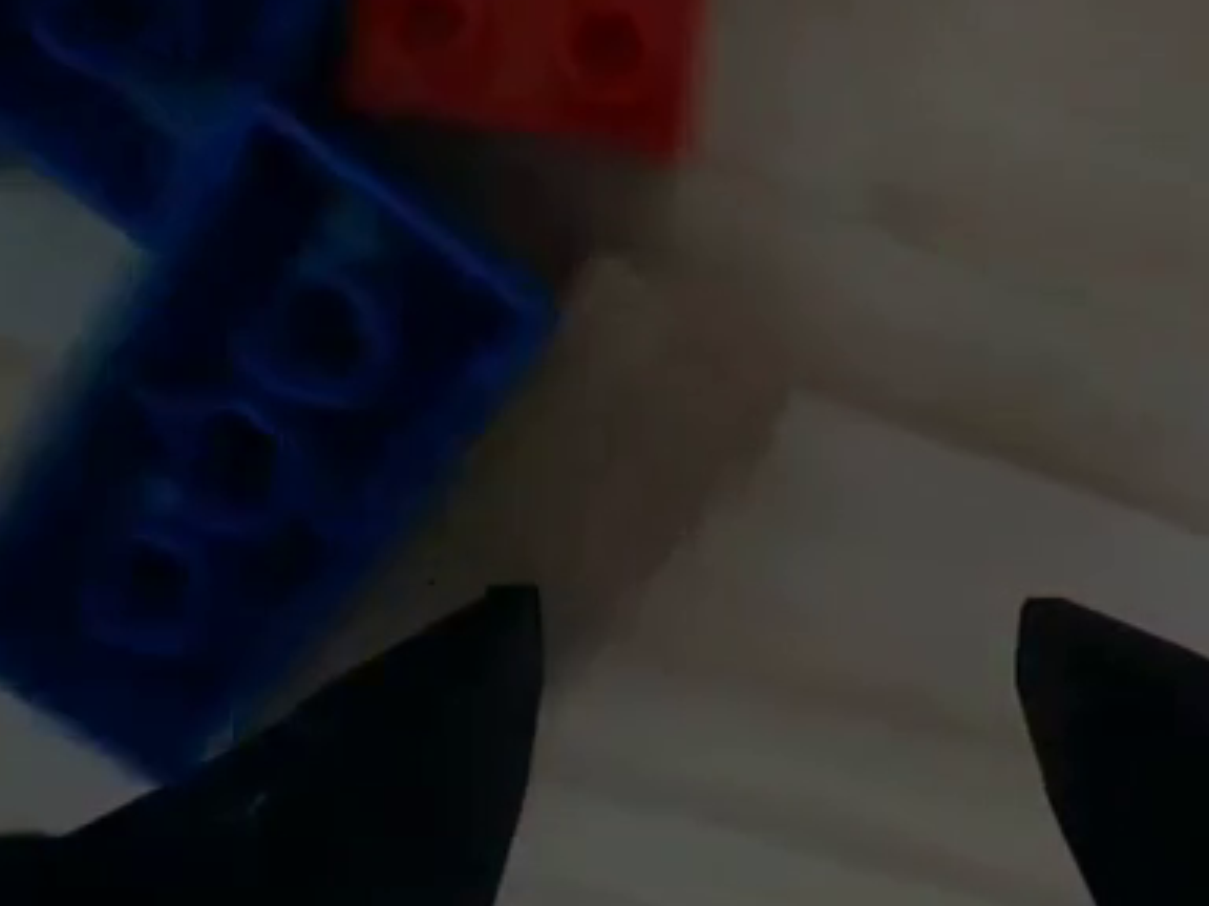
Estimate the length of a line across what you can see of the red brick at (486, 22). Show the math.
True size ≈ 3.1 cm
Opposite edges: (351, 22), (703, 22)
Size in pixels = 703 - 351 = 352 px
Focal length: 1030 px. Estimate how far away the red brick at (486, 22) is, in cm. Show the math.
Distance from the camera = focal length * true size / size in pixels = 1030 * 3.1 / 352 = 9.1 cm
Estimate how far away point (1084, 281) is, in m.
0.117
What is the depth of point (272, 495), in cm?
9.8
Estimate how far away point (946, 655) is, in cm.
12.6
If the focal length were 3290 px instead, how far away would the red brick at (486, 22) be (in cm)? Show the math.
Distance from the camera = focal length * true size / size in pixels = 3290 * 3.1 / 352 = 29.0 cm
